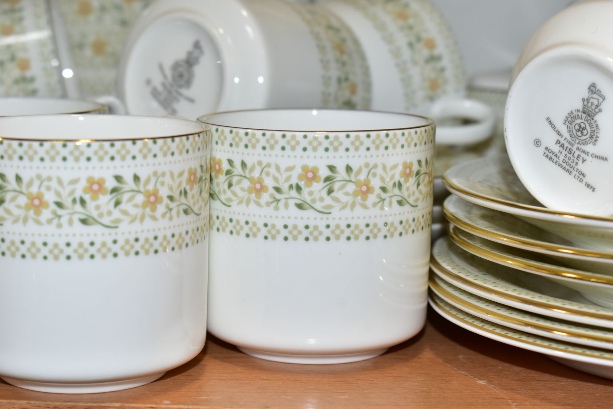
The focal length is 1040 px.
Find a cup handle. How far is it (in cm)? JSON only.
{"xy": [463, 112], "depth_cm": 42.6}
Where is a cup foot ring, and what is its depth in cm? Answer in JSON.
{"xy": [312, 357], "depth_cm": 32.1}
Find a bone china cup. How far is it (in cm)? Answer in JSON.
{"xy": [319, 231], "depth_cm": 30.5}
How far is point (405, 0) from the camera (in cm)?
45.6
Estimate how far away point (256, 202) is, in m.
0.31
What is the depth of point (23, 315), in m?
0.29
